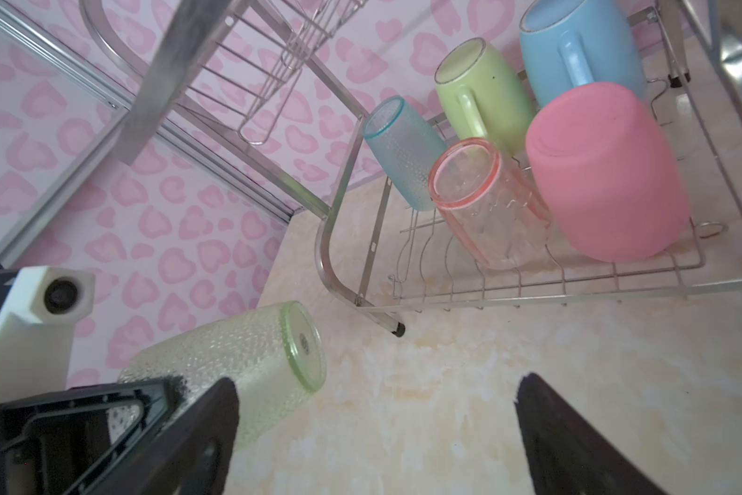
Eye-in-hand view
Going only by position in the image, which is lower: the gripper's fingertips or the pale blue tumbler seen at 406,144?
In the image, the gripper's fingertips appear lower than the pale blue tumbler seen at 406,144.
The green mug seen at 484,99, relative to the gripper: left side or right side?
Easy: right.
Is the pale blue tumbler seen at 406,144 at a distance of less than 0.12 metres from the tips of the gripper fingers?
no
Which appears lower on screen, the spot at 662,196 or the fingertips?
The fingertips are lower in the shot.
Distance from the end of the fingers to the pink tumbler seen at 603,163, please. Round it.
Around 16 centimetres, I'd say.
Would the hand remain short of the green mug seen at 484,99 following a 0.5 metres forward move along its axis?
no
